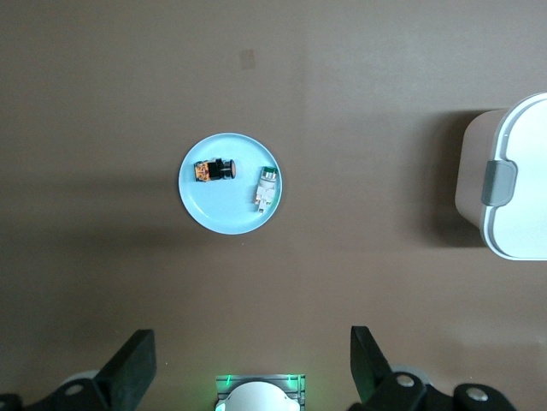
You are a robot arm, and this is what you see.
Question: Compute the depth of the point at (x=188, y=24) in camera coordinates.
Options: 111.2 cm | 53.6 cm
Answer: 53.6 cm

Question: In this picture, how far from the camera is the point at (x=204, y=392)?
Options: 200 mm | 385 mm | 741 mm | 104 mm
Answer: 741 mm

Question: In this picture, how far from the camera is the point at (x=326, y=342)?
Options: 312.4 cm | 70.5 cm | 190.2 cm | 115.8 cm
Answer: 70.5 cm

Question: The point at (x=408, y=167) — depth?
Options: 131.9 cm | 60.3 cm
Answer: 60.3 cm

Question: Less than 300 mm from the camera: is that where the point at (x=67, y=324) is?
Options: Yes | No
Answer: No

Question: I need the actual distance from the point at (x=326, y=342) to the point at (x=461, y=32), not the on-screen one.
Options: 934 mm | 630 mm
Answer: 630 mm

